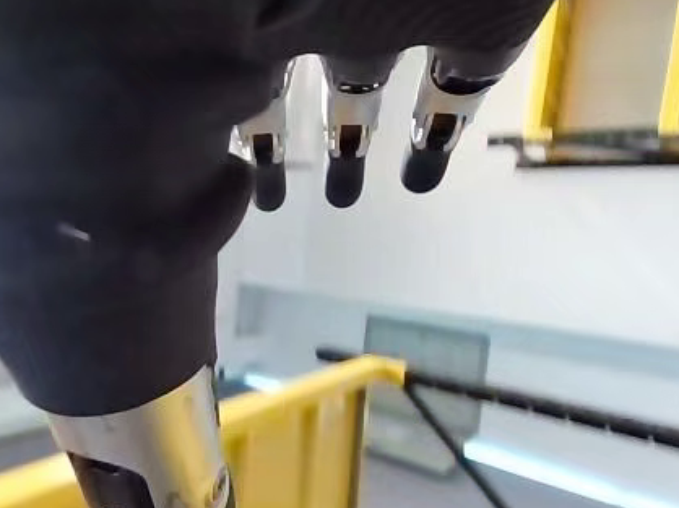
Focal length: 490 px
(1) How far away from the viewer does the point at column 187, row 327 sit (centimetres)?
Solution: It's about 7.5 centimetres away.
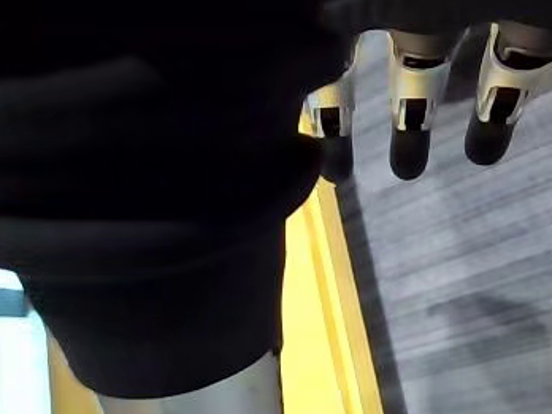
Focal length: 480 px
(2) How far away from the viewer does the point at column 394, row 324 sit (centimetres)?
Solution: It's about 65.6 centimetres away.
